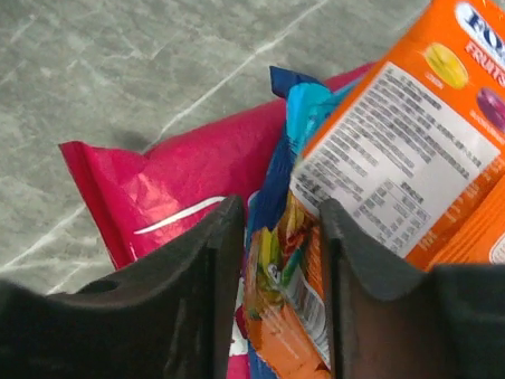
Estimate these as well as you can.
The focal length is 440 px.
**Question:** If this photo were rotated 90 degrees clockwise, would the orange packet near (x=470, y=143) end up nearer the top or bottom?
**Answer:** bottom

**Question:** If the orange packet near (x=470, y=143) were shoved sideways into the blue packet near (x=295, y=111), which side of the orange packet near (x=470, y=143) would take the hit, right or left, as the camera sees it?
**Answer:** left

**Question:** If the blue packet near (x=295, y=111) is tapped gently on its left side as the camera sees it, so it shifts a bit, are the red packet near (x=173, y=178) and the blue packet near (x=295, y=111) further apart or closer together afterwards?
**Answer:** further apart

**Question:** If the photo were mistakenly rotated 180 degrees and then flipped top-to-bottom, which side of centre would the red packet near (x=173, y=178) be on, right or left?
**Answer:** right

